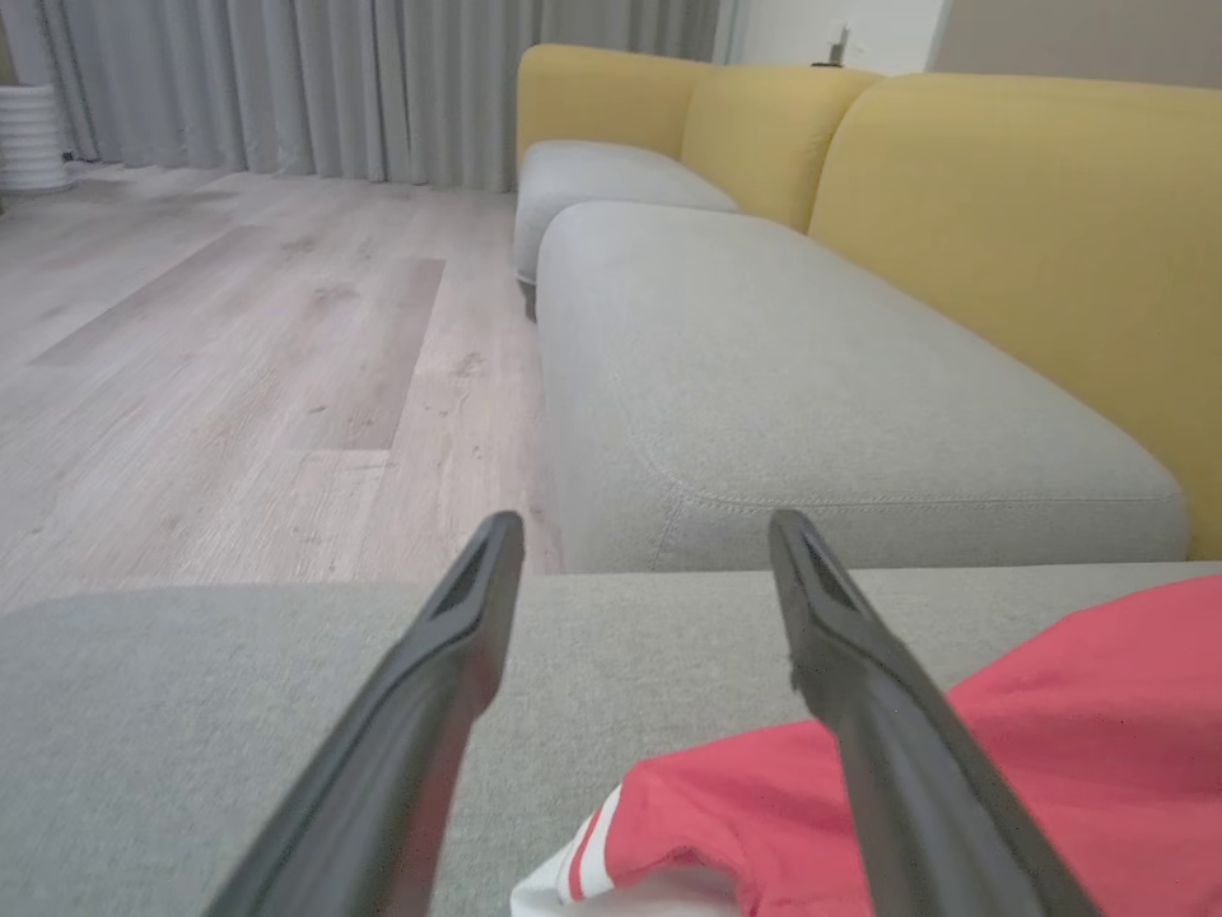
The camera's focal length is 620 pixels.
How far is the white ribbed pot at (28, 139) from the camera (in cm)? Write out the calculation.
True size ~ 34.6 cm
Edges: (21, 87), (35, 192)
Size in pixels = sqrt((35 - 21)**2 + (192 - 87)**2) = 106 px
Distance = focal length * true size / size in pixels = 620 * 34.6 / 106 = 202.4 cm
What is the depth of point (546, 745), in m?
0.227
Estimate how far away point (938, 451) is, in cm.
52.4
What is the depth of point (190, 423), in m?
1.050
